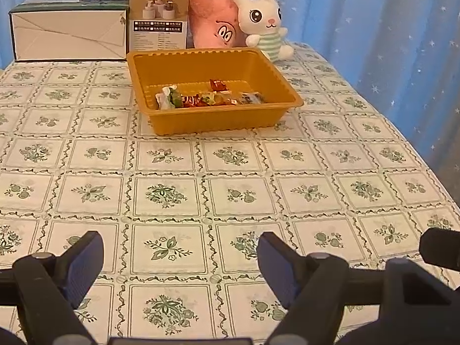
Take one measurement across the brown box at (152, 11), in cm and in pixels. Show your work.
True size: about 13.1 cm
Edges: (129, 11), (187, 13)
Apparent size = sqrt((187 - 129)^2 + (13 - 11)^2) = 58 px
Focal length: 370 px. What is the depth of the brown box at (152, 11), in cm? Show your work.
Depth = focal length * true size / apparent size = 370 * 13.1 / 58 = 83.6 cm
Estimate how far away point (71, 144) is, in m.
0.567
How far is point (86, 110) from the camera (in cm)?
64.7
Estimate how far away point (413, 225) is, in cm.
45.2
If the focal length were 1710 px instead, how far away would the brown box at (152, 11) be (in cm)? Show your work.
Depth = focal length * true size / apparent size = 1710 * 13.1 / 58 = 386.2 cm
